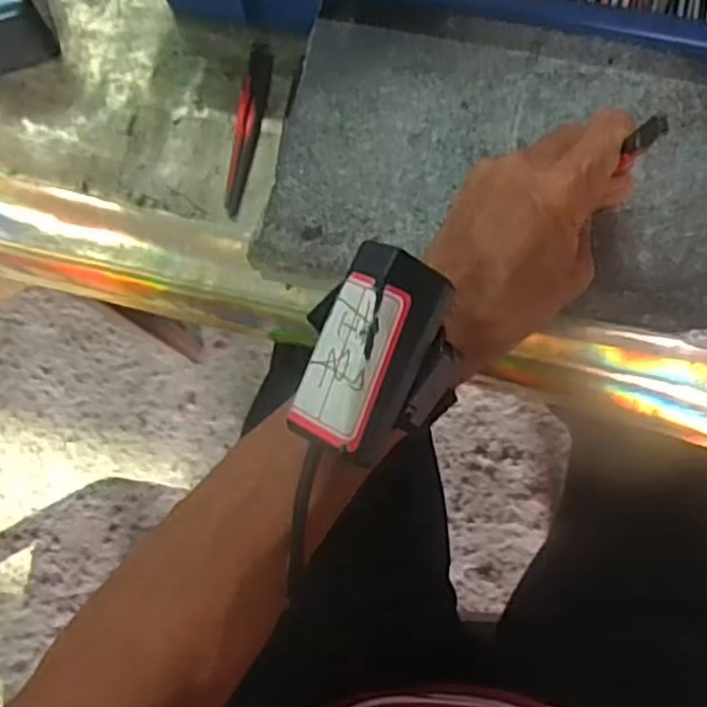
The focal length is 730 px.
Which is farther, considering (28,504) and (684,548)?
(28,504)

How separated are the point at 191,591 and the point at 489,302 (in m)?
0.150

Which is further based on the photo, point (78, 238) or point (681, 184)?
point (78, 238)

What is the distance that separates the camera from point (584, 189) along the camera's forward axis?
0.863 ft

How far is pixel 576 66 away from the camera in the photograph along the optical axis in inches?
14.68

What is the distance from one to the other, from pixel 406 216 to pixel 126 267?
0.571 feet

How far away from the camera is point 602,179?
27.0 centimetres

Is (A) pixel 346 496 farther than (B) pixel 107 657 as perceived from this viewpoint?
Yes

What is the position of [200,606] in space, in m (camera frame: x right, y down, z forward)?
(-0.053, 0.087, 0.257)

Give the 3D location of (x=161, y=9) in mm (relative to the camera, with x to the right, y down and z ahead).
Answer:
(-117, -210, 432)

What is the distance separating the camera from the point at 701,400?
428 mm

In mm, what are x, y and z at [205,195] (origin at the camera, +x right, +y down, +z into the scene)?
(-86, -92, 419)

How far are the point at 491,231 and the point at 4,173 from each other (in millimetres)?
297

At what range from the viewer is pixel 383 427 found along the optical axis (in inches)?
9.70

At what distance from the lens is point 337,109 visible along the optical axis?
1.206 ft

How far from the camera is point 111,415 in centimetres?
92.7

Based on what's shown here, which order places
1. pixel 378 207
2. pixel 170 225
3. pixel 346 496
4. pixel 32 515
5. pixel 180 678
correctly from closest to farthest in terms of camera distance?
pixel 180 678 < pixel 346 496 < pixel 378 207 < pixel 170 225 < pixel 32 515

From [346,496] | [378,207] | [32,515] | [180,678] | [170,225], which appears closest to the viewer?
[180,678]

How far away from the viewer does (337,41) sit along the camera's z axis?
1.223 feet

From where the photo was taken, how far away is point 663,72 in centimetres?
37.4

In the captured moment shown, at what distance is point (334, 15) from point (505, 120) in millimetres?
105

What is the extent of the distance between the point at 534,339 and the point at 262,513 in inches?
8.49

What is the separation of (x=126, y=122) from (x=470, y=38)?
7.95 inches
